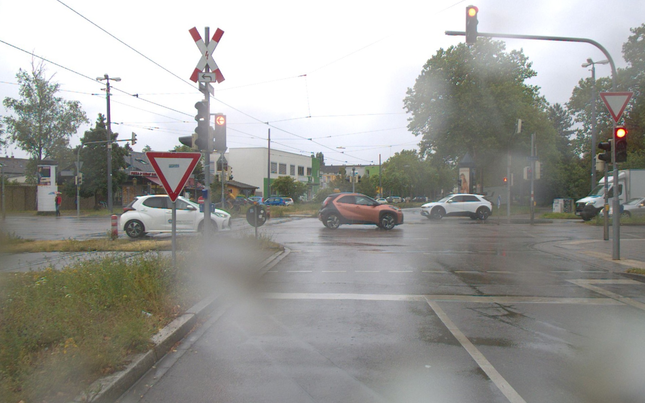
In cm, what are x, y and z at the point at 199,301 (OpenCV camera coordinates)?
(-168, 130, 796)

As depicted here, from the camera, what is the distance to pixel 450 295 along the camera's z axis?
8990 mm

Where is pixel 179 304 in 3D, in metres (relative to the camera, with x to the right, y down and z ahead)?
(-1.82, 1.25, 7.44)

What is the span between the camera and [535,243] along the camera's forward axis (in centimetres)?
1926

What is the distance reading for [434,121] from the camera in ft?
179

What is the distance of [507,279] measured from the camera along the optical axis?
1089cm

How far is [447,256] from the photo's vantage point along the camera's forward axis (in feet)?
48.3

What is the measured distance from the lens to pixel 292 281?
406 inches

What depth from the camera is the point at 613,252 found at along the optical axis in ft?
49.3

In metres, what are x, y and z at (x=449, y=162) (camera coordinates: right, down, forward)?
(14.49, -4.25, 65.75)

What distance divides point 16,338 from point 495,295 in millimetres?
6693

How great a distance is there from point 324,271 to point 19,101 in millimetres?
49402

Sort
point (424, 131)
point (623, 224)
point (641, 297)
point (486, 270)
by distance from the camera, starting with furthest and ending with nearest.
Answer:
point (424, 131) → point (623, 224) → point (486, 270) → point (641, 297)

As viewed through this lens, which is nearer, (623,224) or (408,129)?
(623,224)

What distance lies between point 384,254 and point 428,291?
5.69 meters

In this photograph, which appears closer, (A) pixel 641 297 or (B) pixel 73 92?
(B) pixel 73 92

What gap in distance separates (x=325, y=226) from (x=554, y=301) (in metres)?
16.9

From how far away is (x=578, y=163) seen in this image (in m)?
14.5

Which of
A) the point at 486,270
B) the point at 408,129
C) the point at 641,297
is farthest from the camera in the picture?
the point at 408,129

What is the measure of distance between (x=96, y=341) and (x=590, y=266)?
12.1m

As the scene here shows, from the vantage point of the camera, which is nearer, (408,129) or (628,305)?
(628,305)

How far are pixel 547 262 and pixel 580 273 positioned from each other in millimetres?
2052

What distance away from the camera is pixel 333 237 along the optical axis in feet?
82.8
